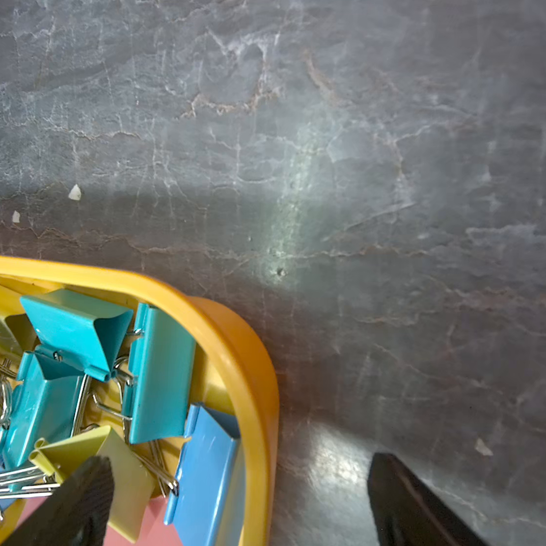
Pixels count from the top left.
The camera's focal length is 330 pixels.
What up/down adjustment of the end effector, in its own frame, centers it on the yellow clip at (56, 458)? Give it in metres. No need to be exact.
0.03 down
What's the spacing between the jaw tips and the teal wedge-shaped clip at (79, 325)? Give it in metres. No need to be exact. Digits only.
0.09
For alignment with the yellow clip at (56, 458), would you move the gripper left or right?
left
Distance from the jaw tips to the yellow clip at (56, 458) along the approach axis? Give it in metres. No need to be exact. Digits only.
0.03
